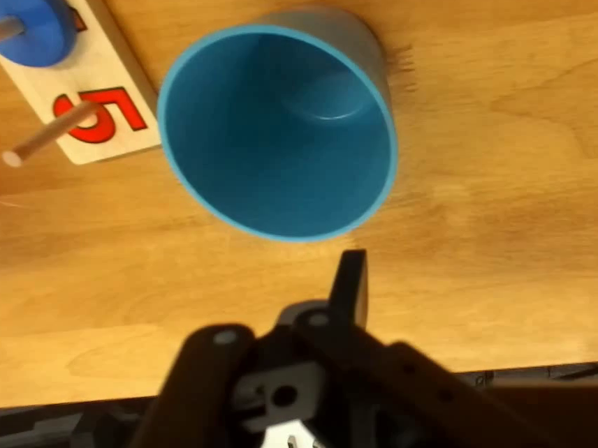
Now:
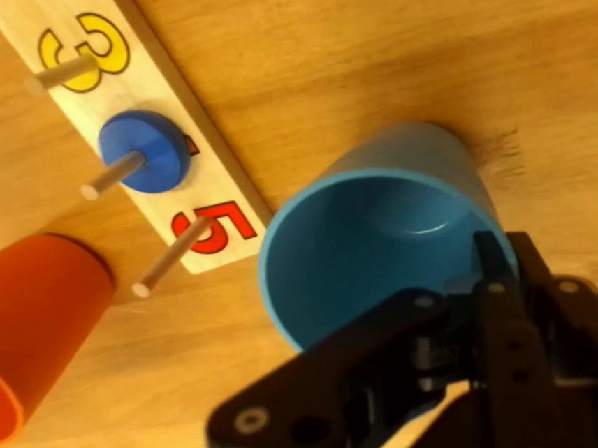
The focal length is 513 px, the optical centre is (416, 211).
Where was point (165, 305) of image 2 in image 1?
[42, 200]
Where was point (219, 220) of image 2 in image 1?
[106, 106]
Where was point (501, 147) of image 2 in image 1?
[396, 62]
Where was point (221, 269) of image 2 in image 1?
[107, 162]
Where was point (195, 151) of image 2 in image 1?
[82, 28]
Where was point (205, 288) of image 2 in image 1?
[89, 184]
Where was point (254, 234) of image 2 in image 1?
[145, 125]
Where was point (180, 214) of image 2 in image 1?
[63, 96]
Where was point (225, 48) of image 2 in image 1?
out of view
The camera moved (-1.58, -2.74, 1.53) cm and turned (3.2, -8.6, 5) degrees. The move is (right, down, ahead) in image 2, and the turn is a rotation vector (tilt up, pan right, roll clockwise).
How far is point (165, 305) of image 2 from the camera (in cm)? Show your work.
Match in image 1: (42, 200)
Lens distortion: small
With the camera's turn undone = (42, 200) rotated by (-3.2, 8.6, -5) degrees = (150, 255)
Disparity in y = 255 - 305 = -50 px
Pixels from centre = 255 - 211 = 44 px
Depth = (focal length · move down - pixels from centre · move ahead) / disparity = (513 · (-2.74) - 44 · 1.53) / (-50) = (-1405.62 - 67.32) / (-50) = -1472.94 / (-50) = 29.5 cm
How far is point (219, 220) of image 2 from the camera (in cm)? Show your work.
Match in image 1: (106, 106)
Lens distortion: small
With the camera's turn undone = (106, 106) rotated by (-3.2, 8.6, -5) degrees = (199, 164)
Disparity in y = 164 - 220 = -56 px
Pixels from centre = 164 - 211 = -47 px
Depth = (focal length · move down - pixels from centre · move ahead) / disparity = (513 · (-2.74) - (-47) · 1.53) / (-56) = (-1405.62 - (-71.91)) / (-56) = -1333.71 / (-56) = 23.8 cm
